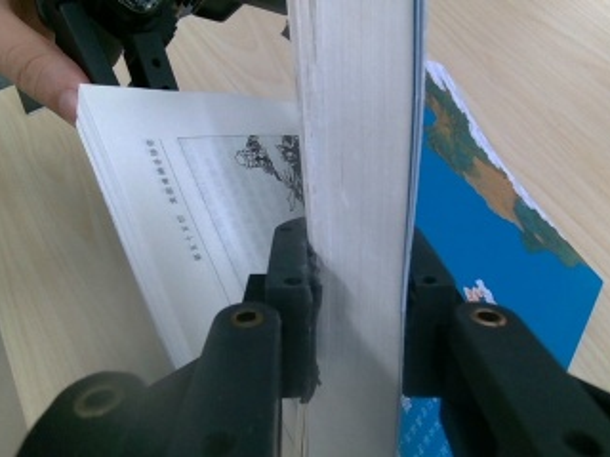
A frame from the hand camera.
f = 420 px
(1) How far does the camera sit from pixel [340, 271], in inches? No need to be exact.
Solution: 3 in
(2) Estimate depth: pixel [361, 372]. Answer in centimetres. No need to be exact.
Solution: 8 cm
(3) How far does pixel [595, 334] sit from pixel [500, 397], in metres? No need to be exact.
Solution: 0.26 m
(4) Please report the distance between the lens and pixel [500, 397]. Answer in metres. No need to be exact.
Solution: 0.05 m
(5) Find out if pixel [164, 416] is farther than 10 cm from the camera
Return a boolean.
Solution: False
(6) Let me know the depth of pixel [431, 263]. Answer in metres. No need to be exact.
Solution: 0.09 m
